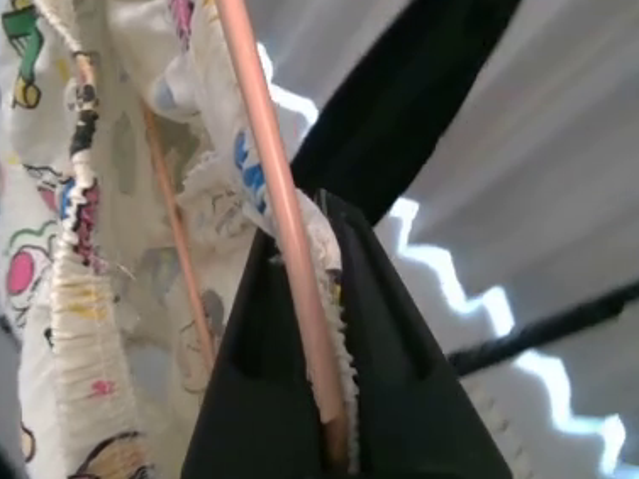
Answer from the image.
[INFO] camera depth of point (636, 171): 1.15 m
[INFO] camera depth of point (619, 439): 1.54 m
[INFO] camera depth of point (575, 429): 1.51 m
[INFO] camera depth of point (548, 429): 1.47 m
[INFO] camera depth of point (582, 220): 1.29 m
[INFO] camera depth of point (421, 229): 1.55 m
